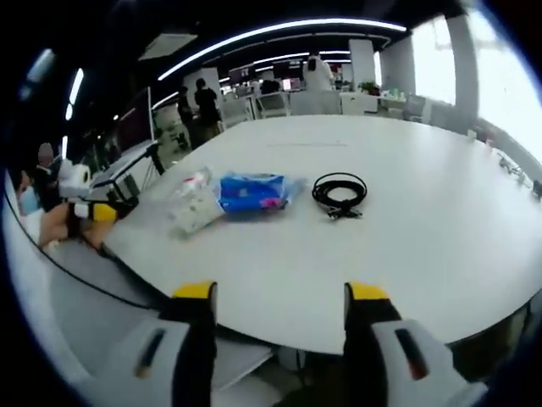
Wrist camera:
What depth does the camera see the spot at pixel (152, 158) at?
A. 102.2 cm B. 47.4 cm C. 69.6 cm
C.
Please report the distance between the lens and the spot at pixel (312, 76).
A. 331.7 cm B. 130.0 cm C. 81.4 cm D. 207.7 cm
D.
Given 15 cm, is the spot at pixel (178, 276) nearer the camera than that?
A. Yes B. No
B.
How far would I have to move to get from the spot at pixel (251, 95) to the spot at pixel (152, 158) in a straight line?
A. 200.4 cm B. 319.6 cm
B.
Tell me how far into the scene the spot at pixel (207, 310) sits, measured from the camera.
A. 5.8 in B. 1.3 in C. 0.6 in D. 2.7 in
D.
